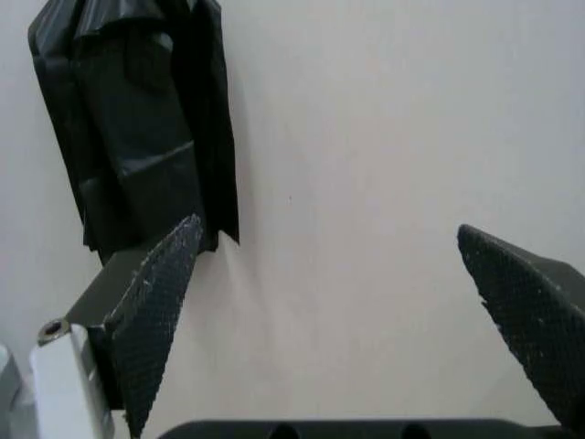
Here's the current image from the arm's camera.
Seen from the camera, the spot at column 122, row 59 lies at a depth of 39 centimeters.
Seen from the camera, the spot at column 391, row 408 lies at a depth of 57 centimeters.
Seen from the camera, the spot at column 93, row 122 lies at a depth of 40 centimeters.
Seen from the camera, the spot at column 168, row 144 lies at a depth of 43 centimeters.
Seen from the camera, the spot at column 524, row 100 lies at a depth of 44 centimeters.
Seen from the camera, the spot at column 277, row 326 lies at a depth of 54 centimeters.
